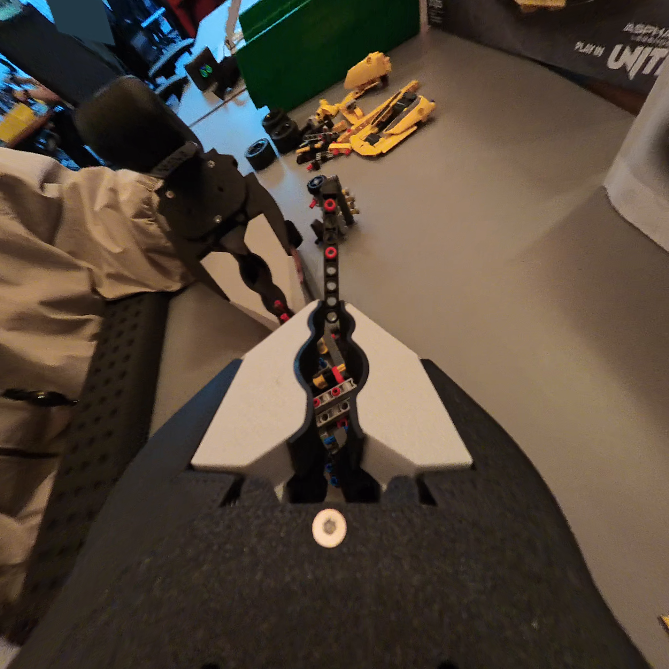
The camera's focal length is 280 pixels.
camera depth of the spot at pixel column 335, row 11 (mm): 395
the spot at pixel column 258, row 48 to the spot at pixel column 492, row 52 dist (mm): 321
the spot at pixel column 258, row 48 depth (mm): 412
